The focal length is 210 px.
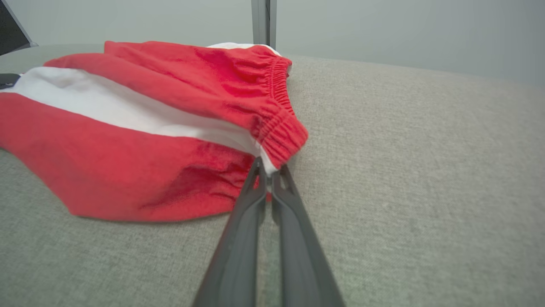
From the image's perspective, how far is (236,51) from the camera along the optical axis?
200 mm

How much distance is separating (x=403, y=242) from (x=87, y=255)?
171 mm

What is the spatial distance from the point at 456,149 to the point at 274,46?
55.8 centimetres

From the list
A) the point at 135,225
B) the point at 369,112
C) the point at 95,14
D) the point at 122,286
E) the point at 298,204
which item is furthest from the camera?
the point at 95,14

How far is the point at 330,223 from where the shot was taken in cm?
11.9

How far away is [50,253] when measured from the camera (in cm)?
10.7

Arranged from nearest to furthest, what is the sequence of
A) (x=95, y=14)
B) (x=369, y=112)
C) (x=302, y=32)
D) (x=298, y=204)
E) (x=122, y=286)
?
1. (x=298, y=204)
2. (x=122, y=286)
3. (x=369, y=112)
4. (x=302, y=32)
5. (x=95, y=14)

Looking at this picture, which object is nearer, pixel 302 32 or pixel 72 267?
pixel 72 267

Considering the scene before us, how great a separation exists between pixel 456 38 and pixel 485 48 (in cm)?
7.6

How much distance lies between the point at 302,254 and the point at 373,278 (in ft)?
0.212

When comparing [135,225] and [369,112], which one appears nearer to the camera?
[135,225]

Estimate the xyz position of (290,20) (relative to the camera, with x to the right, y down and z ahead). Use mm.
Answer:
(52, -350, 554)

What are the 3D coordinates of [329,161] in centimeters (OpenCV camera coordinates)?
(4.2, 0.8, 15.0)

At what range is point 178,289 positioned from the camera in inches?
3.81

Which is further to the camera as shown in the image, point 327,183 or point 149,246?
point 327,183

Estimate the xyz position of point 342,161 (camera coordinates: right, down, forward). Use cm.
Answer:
(5.2, 0.7, 15.0)

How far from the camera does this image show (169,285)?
9.8 centimetres

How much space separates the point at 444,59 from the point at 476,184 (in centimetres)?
54.9

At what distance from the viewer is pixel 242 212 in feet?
0.240

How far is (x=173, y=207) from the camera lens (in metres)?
0.119

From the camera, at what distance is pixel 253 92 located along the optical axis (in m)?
0.187

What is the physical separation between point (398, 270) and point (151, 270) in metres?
0.124

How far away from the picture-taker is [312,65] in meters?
0.283
